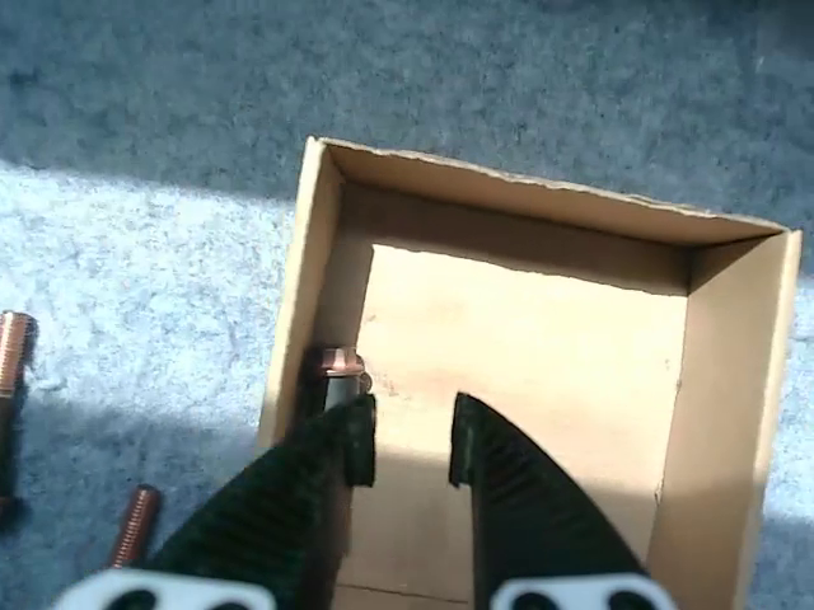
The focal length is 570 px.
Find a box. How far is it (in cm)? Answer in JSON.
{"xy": [617, 323], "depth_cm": 21.9}
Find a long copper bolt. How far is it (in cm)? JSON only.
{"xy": [145, 501], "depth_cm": 20.3}
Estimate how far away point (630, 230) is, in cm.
20.8
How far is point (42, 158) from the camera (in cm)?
20.5
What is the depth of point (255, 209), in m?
0.211
